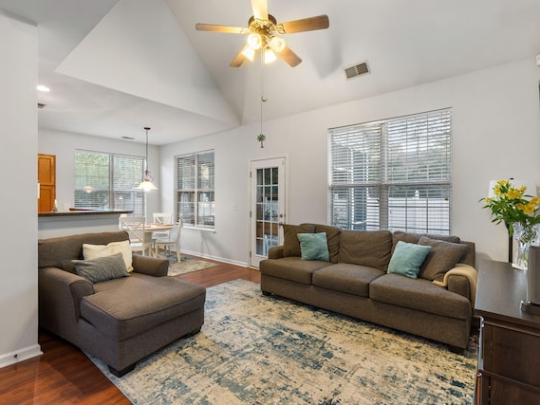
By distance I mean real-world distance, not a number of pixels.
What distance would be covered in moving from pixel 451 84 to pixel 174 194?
5.99m

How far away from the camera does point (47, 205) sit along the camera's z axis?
17.4 feet

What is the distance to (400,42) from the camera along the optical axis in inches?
123

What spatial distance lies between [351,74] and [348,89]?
25 centimetres

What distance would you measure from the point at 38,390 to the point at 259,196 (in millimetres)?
3803

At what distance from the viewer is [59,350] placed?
2347mm

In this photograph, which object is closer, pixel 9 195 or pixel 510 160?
pixel 9 195

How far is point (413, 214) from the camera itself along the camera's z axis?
358cm

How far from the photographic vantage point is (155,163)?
722 cm

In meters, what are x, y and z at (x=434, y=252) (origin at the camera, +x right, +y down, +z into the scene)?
(1.73, 0.53, 2.92)

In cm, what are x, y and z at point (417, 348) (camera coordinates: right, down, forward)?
(129, 128, 242)

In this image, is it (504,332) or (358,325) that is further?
(358,325)

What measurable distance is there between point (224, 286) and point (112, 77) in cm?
317

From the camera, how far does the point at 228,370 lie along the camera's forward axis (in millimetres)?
2090

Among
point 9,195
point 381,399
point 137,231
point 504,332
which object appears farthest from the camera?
point 137,231

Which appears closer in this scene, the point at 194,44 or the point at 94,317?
the point at 94,317

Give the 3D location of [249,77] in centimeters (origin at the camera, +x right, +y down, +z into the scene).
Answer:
(-33, -196, 431)

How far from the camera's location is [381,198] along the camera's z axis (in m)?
3.82

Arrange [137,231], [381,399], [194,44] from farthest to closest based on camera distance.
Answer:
[137,231] > [194,44] > [381,399]

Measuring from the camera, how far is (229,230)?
5.57 metres

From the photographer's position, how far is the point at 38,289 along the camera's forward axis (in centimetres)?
253

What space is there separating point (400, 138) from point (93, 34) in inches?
157

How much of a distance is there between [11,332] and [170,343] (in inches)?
48.1
